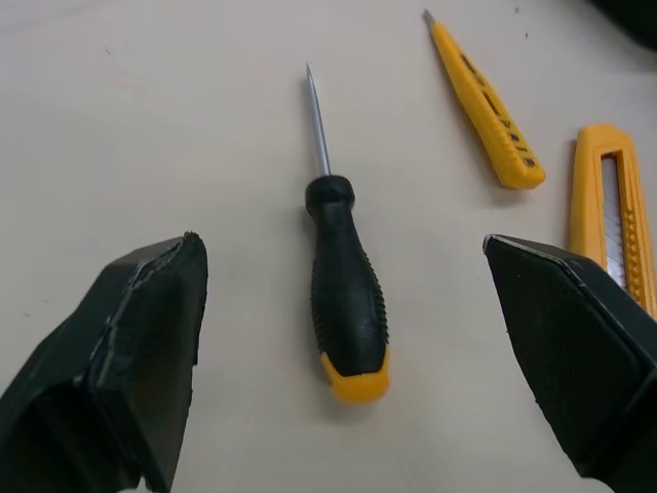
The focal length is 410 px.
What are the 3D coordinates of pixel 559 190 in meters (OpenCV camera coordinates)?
(0.101, -0.025, 0.174)

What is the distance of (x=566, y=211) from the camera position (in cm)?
16.9

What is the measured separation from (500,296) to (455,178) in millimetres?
94

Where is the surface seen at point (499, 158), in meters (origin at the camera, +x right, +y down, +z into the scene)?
(0.075, -0.039, 0.175)

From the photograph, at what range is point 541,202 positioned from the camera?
0.559 ft

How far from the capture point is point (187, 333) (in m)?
0.080

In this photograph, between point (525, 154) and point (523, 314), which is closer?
point (523, 314)

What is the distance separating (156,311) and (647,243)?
0.179m

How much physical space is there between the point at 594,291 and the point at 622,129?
172 mm

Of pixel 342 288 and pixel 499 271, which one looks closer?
pixel 499 271

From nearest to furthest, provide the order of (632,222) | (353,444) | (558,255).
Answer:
(558,255) < (353,444) < (632,222)

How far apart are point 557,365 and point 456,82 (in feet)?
0.557

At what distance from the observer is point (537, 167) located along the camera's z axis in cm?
16.8

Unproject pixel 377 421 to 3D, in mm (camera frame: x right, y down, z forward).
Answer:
(15, 52, 120)

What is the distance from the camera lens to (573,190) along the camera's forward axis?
174 millimetres

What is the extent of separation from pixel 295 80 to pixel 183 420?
17.7 cm

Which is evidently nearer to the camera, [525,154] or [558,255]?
[558,255]

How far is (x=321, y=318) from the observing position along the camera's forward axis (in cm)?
12.9

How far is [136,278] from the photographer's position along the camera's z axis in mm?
65

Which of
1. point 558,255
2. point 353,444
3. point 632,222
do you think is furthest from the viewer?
point 632,222

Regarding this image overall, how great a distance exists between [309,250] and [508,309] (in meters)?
0.082

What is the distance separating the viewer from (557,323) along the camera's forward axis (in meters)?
0.070

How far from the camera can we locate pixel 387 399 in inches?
4.83
